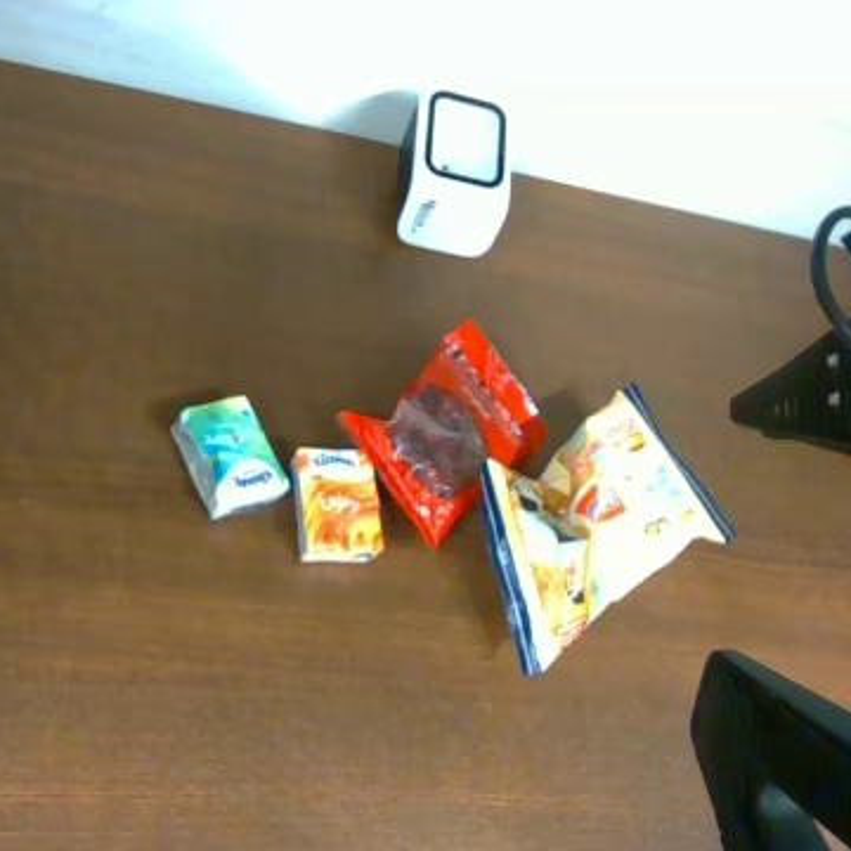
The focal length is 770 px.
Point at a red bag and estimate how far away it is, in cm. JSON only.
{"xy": [466, 421], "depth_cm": 56.1}
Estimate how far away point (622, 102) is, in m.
0.723
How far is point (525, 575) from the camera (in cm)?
48.5
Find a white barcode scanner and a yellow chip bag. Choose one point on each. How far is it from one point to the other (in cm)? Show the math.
White barcode scanner: at (455, 166), depth ≈ 65.4 cm
Yellow chip bag: at (592, 523), depth ≈ 52.3 cm
Gap across the image ≈ 29.7 cm
Depth gap = 65.4 − 52.3 = 13.1 cm
Straight-line distance = √(gap across the image² + depth gap²) = √(29.7² + 13.1²) = 32.5 cm
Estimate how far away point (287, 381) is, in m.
0.576
